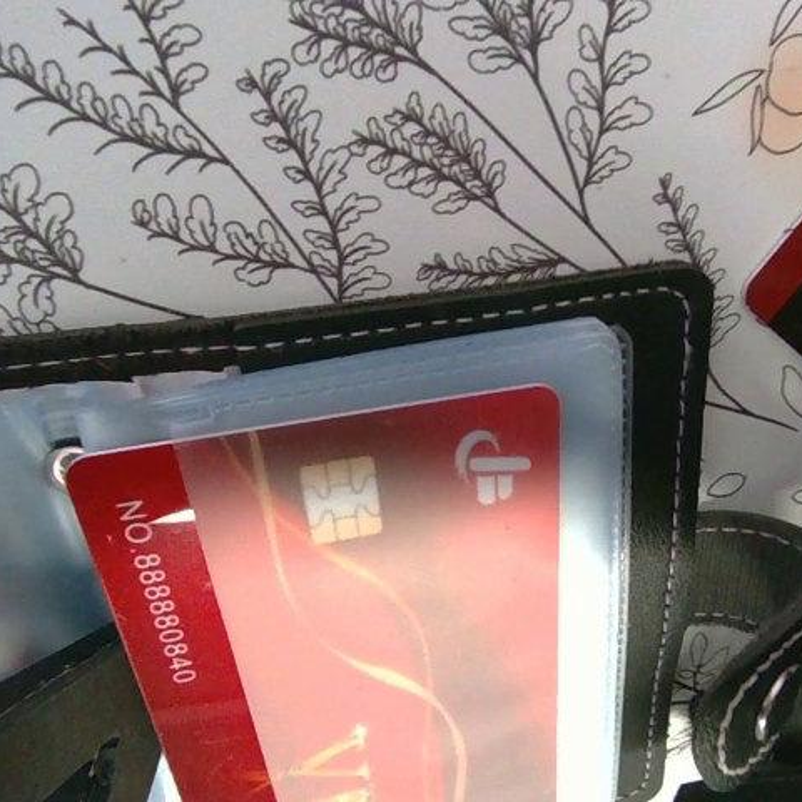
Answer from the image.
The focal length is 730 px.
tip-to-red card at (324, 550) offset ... Left by 0.8 inches, then up by 0.8 inches, then back by 0.2 inches.
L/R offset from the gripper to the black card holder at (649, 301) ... Right by 0.7 inches.
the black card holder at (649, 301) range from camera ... 3.6 inches.
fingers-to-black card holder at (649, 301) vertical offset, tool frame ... Up by 1.7 inches.
